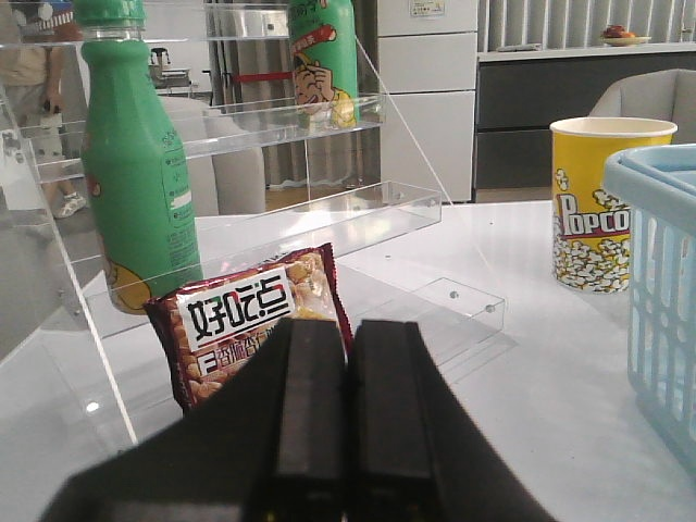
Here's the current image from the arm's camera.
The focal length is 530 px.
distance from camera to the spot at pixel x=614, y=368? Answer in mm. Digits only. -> 457
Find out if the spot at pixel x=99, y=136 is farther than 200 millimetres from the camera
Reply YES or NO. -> YES.
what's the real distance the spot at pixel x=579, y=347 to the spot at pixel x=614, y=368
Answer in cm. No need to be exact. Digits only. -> 4
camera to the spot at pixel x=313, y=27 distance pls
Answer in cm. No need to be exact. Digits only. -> 50
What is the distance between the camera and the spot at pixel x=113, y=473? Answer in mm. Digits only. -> 62
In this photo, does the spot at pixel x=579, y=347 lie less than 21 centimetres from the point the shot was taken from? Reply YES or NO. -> NO.
